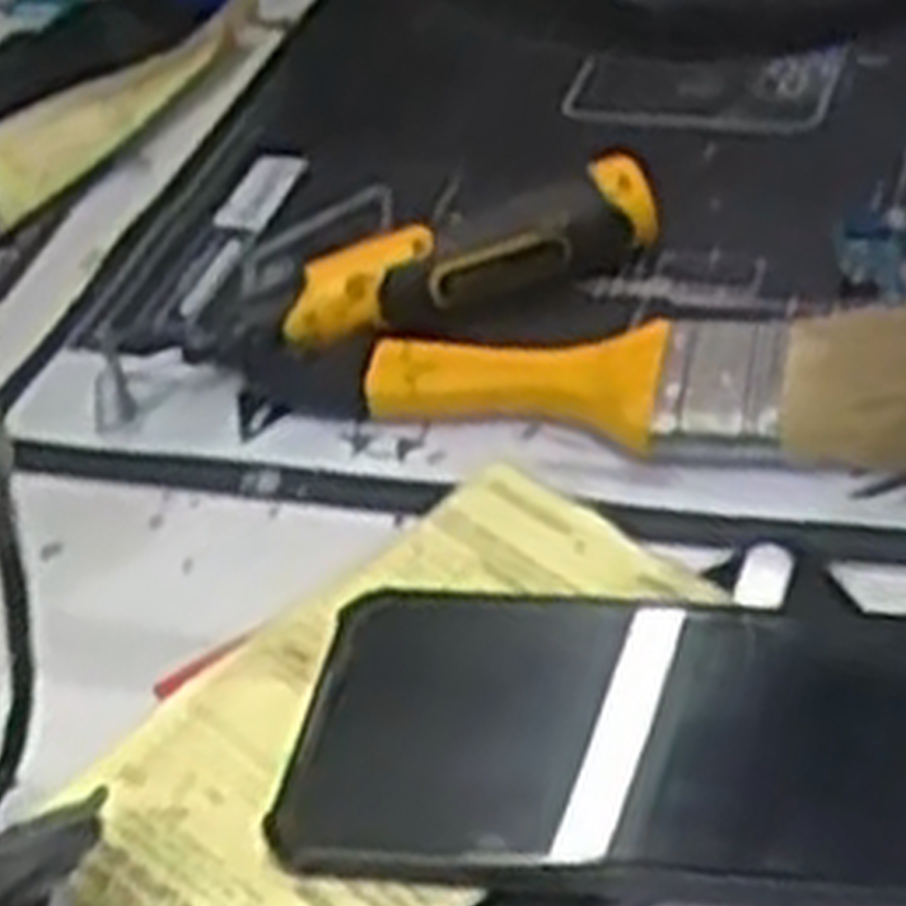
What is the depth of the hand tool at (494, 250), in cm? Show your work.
Opposite edges: (280, 328), (655, 195)
Real size across the view ≈ 12.1 cm
Size in the image = √((655 − 280)² + (328 − 195)²) = 398 px
Focal length ≈ 2080 px
Depth = focal length × real size ÷ size in the image = 2080 × 12.1 ÷ 398 = 63.2 cm
